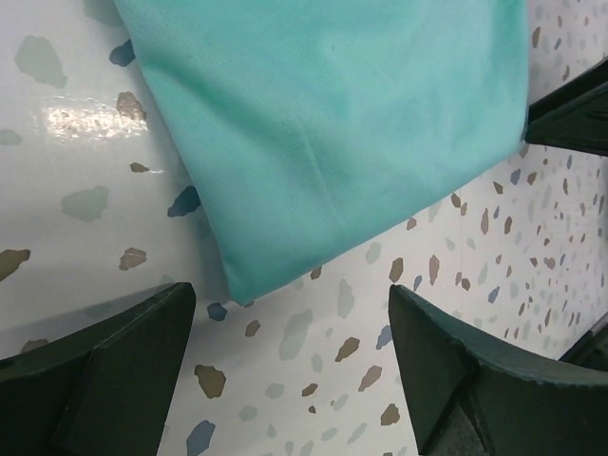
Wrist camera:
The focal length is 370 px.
is the tee at pixel (332,123) closer than 300 millimeters to the camera
Write 1 for yes and 0 for no.
1

the depth at the speckled table at pixel (313,380), in millimetres?
199 millimeters

Give me the direct distance from point (213,412) to point (562,56). (Unit: millimetres)
422 millimeters

Is point (585,30) or is point (106,304) the farther one from the camera?
Point (585,30)

Give the 3D distance separating the speckled table at pixel (313,380) and the tee at pixel (332,123). (Unit: millimetres)
133 millimeters

Give me the direct distance from point (357,334) to point (106,304). (Unit: millimetres)
135 millimeters

Depth to point (357,334), please. (Unit: millimetres)
216 millimeters

